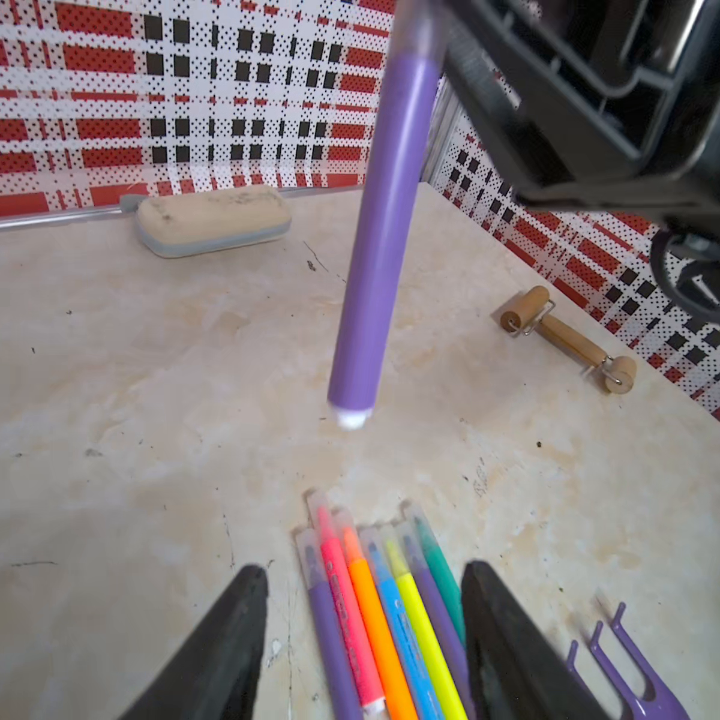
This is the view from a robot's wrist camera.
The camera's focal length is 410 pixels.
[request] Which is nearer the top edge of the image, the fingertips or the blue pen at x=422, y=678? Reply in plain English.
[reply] The fingertips are nearer the top of the image than the blue pen at x=422, y=678.
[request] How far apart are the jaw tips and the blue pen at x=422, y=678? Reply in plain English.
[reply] Estimated at 21.8 centimeters.
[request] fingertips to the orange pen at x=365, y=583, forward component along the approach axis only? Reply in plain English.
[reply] Estimated 12.5 centimeters.
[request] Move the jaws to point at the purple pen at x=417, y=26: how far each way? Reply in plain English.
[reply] Needs 1.4 centimeters to the right and 11.2 centimeters up to point at the purple pen at x=417, y=26.
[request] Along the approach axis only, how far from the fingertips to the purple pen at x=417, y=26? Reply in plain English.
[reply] 6.5 centimeters or so.
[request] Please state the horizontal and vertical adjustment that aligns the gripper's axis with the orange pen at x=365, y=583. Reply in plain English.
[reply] To center the orange pen at x=365, y=583 on the tool axis, the gripper moves 0.3 centimeters to the right and 17.4 centimeters down.
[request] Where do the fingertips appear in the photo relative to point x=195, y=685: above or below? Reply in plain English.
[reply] The fingertips appear above point x=195, y=685 in the photo.
